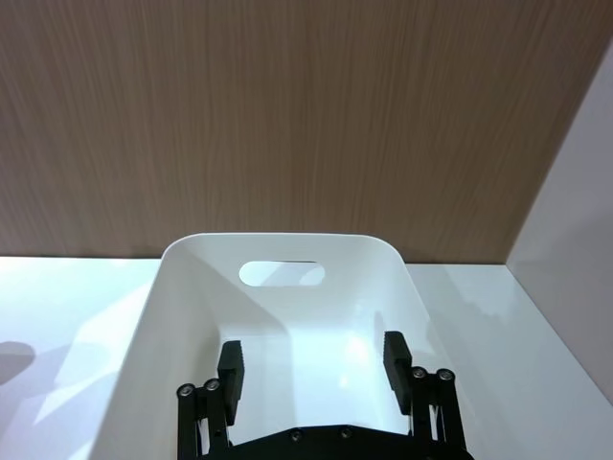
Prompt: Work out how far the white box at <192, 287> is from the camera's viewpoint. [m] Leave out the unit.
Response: 0.331

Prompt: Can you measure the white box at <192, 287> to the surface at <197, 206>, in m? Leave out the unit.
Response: 0.128

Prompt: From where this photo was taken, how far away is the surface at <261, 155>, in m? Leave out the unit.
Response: 0.397

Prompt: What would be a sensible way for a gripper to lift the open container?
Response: Grasp it by the rim or through the slot near its top edge, and keep it level.

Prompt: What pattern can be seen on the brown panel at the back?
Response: It has a fine, streaky wood-grain pattern.

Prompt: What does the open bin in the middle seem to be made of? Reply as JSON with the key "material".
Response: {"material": "plastic"}

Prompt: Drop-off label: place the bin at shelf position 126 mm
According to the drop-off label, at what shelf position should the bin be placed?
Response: The bin should be placed at shelf position 126 mm.

